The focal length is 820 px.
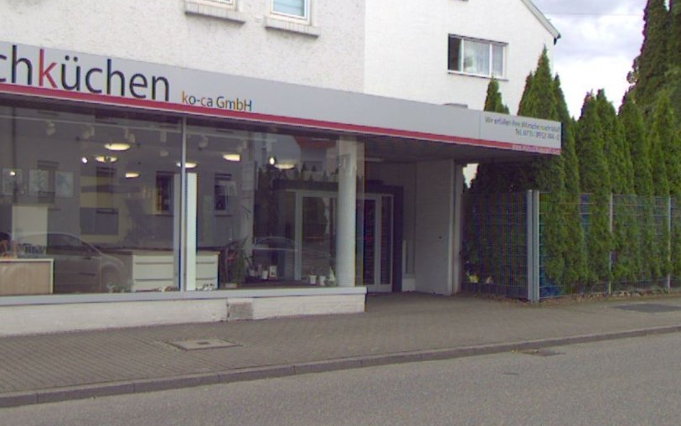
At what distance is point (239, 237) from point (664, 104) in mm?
15465

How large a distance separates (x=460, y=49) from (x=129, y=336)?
87.6 feet

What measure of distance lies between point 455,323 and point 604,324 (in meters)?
2.35

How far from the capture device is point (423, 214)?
62.3 feet

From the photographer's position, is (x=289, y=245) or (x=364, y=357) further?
(x=289, y=245)

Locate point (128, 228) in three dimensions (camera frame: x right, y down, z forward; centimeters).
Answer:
(-533, 38, 2027)

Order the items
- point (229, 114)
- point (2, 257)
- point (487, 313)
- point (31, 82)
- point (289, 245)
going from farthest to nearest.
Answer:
point (289, 245), point (487, 313), point (229, 114), point (2, 257), point (31, 82)

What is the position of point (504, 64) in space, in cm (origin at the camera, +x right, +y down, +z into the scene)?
(655, -579, 3521)

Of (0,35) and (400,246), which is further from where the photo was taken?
(400,246)

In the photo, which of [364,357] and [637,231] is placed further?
[637,231]

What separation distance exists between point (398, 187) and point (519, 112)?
429 centimetres

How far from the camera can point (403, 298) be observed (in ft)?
50.3

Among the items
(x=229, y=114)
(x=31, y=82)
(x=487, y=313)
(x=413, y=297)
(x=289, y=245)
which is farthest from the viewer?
(x=289, y=245)

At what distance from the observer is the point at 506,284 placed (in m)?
17.3

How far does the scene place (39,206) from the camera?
15407 millimetres

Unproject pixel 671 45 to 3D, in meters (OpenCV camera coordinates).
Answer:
(10.50, -5.19, 28.77)

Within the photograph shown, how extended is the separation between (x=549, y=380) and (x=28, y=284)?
6.69 meters

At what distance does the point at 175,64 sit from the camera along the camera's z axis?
11172mm

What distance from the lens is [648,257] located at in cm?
1989

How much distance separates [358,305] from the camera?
45.4ft

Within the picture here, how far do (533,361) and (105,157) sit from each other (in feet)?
47.6

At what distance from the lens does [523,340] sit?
1190cm

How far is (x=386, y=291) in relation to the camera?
1705cm
